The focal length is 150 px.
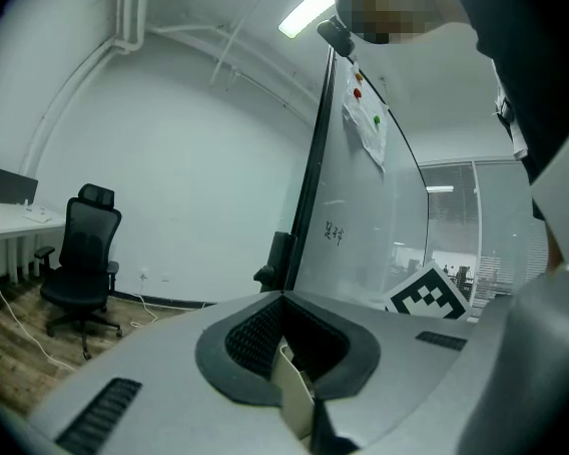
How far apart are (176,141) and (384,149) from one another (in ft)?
6.569

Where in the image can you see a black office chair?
[80,263]

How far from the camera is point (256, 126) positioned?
1931 mm

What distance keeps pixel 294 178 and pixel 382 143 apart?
2054 mm

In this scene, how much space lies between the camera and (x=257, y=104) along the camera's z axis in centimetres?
190.1

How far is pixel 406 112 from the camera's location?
1656mm

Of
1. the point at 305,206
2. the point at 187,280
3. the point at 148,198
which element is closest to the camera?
the point at 305,206

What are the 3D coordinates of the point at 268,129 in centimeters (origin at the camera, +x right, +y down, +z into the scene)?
(-23.8, -149.2, 203.4)

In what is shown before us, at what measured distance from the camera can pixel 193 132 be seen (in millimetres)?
1474

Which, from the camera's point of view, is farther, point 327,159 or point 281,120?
point 281,120

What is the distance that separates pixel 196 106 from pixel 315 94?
1.840 meters

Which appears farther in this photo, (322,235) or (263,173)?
(263,173)

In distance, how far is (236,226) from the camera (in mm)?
1887

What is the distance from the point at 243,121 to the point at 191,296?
2415mm

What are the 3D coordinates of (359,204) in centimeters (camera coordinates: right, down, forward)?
(14.9, -4.4, 28.2)

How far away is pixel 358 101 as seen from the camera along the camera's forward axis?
28.6cm

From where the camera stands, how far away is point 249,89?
1.800m

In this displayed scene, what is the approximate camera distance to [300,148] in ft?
7.756
